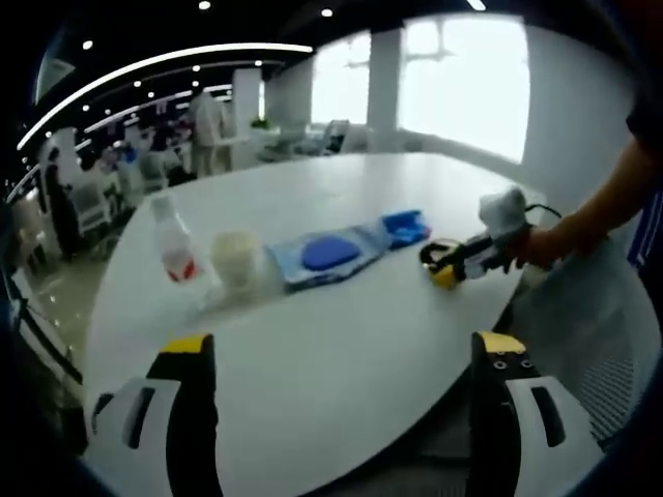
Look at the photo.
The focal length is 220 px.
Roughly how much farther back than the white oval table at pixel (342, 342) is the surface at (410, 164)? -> 99.9 centimetres
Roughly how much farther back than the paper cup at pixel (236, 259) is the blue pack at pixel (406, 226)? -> 21.6 centimetres
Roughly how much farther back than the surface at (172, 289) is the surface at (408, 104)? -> 211.6 centimetres
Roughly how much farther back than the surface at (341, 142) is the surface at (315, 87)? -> 134.7 centimetres
